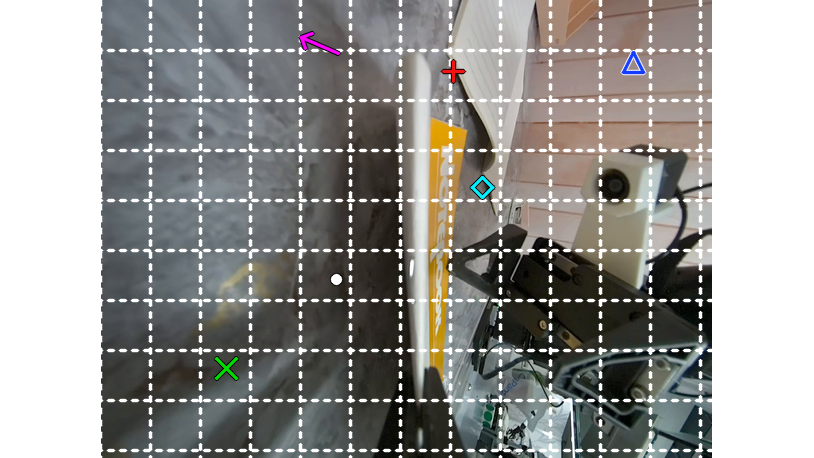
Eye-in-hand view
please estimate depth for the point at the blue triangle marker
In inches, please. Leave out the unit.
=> 19.8
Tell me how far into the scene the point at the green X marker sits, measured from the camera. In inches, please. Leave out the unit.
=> 2.5
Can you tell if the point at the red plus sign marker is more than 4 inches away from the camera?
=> Yes.
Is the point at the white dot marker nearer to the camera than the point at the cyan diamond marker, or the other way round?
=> point at the white dot marker
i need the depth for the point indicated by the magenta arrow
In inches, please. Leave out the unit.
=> 2.6
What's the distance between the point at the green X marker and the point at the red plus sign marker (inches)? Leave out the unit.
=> 6.5
